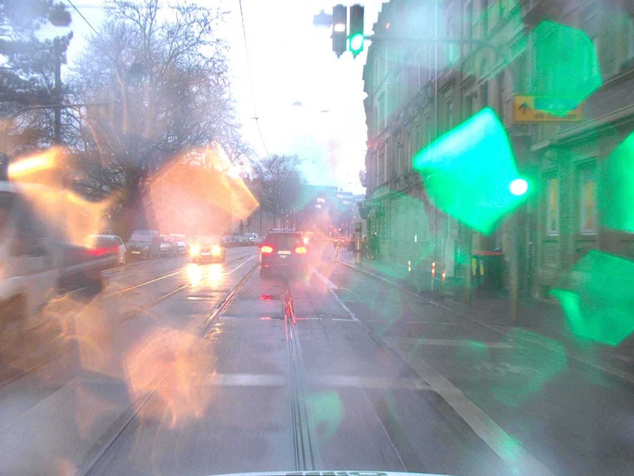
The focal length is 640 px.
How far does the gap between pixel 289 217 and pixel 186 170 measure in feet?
111

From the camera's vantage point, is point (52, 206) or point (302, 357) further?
point (52, 206)

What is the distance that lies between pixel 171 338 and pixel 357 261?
2910 cm

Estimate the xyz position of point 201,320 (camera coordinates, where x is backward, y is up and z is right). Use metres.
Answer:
(-11.65, -1.44, -2.12)

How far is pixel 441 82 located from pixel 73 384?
8786 millimetres

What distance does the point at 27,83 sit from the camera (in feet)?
94.7

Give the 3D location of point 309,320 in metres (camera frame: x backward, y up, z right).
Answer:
(-11.98, -1.47, -0.14)

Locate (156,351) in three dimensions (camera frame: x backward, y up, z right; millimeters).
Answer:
(-8354, -1414, -2110)

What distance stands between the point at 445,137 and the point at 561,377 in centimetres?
612

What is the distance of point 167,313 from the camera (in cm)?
1245

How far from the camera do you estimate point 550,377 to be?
300 inches

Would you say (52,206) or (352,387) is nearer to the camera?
(352,387)

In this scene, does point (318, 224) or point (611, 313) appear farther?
point (318, 224)

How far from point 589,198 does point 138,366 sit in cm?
1158

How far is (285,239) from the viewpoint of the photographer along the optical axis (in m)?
23.7

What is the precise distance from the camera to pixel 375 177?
157 ft

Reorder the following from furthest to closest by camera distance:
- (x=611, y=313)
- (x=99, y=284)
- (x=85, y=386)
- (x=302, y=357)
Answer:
(x=611, y=313) > (x=99, y=284) > (x=302, y=357) > (x=85, y=386)

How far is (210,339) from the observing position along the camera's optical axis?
9470mm

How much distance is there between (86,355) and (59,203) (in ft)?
7.46

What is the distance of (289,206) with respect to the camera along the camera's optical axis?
77.7ft

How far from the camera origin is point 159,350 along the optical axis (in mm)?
8450

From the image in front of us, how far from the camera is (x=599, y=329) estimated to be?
455 inches

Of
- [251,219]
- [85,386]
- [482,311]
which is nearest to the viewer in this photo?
[85,386]
